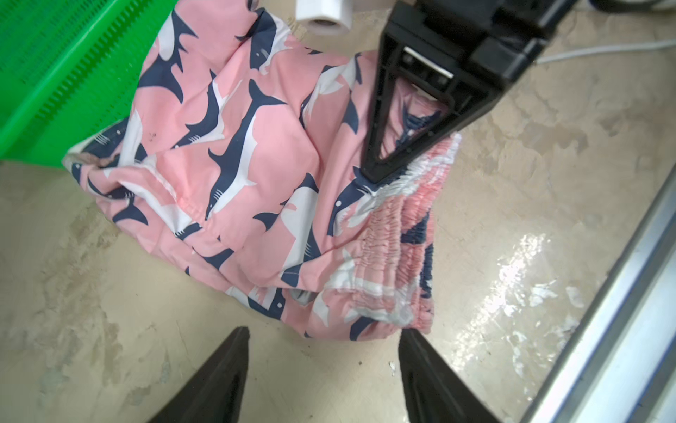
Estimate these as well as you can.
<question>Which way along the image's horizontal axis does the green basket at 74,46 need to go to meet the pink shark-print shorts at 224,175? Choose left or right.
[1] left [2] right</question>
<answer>2</answer>
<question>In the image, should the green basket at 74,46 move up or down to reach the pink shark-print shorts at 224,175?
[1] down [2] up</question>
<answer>1</answer>
